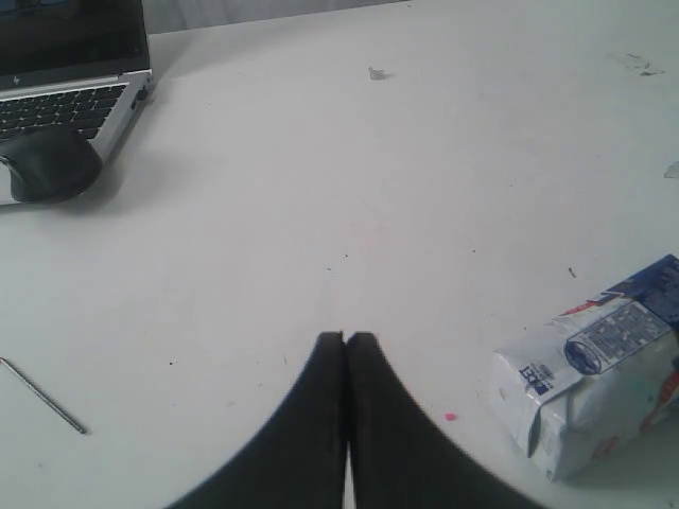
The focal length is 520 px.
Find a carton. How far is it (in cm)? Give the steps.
Location: (601, 375)
Endpoints: (571, 310), (639, 431)
Span in the image = sqrt((639 - 571)^2 + (431 - 310)^2) = 139 px
Real span ≈ 5.3 cm
Distance = focal length * real span / span in the image = 520 * 5.3 / 139 = 19.8 cm
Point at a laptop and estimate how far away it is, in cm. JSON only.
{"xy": [65, 75], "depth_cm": 56.0}
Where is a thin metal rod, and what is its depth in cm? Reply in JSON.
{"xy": [42, 396], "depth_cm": 28.4}
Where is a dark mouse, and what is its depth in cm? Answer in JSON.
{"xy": [47, 165], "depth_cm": 39.5}
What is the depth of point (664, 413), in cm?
21.1
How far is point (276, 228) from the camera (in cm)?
36.3
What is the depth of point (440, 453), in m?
0.071
